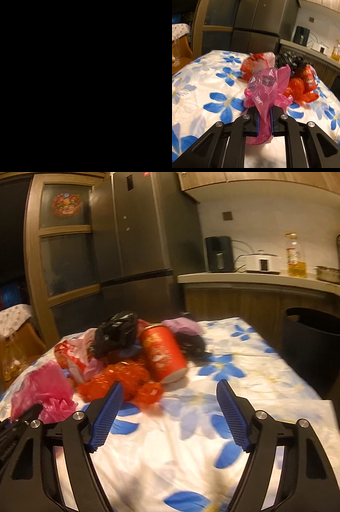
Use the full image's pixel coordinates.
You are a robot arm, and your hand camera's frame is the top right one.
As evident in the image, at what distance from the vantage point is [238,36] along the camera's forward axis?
1096mm

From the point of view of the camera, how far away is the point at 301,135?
6.0 centimetres

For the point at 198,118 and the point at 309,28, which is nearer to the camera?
the point at 198,118

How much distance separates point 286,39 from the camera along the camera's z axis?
1.107 metres

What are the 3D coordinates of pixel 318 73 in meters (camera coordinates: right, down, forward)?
(0.722, -0.110, 0.829)

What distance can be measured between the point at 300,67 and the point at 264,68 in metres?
0.104

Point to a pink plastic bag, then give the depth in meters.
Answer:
(265,85), 0.097 meters

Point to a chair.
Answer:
(185, 49)

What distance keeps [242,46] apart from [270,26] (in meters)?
0.459

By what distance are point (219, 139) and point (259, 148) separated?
95mm

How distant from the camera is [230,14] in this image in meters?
0.997

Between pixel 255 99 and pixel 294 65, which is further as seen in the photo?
pixel 294 65

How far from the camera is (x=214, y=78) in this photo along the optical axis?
0.783ft

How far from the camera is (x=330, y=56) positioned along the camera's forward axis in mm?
1024

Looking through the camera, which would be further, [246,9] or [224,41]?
[224,41]

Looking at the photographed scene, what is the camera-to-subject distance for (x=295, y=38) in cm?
107.0

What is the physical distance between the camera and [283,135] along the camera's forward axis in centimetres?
6.4

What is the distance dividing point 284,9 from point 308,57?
618 mm

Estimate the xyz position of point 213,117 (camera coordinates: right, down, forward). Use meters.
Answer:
(-0.078, 0.062, 0.140)
